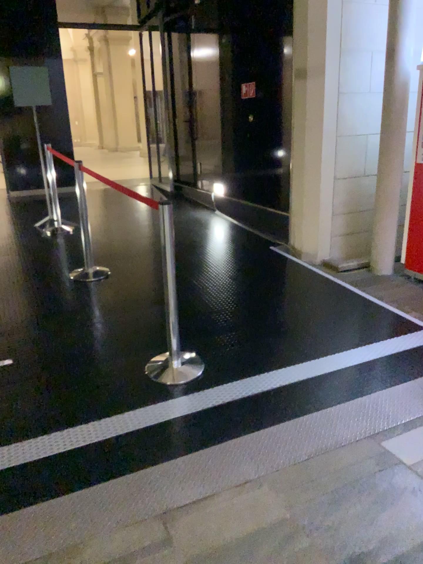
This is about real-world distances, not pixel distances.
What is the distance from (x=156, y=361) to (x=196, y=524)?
1.21 meters

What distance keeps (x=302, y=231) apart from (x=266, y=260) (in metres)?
0.53

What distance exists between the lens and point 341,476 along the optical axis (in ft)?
6.59

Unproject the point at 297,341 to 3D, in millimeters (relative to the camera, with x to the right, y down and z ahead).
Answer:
(577, 436, 3127)

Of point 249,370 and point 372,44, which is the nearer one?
point 249,370

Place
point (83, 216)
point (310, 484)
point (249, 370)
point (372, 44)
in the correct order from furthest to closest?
point (372, 44), point (83, 216), point (249, 370), point (310, 484)

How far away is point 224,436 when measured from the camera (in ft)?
7.42

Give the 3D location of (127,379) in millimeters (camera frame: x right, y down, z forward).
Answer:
(-478, 596, 2721)

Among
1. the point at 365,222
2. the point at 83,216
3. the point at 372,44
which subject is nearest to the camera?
the point at 83,216

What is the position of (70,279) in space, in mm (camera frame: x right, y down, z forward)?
(-1184, 34, 3982)

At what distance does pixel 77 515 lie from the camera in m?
1.83

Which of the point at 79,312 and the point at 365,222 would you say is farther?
the point at 365,222

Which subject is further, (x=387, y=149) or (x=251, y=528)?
(x=387, y=149)

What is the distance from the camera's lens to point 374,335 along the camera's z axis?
3193 millimetres

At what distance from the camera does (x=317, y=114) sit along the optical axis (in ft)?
14.4

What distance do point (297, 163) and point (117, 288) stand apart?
2.19m

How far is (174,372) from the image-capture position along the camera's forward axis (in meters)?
2.77

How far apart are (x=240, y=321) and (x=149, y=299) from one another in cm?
76

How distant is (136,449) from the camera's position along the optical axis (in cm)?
217

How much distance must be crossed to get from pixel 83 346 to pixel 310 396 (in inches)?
58.1

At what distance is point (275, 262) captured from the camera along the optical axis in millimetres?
4539

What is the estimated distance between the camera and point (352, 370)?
2.80 m

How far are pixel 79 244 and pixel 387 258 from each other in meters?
2.81
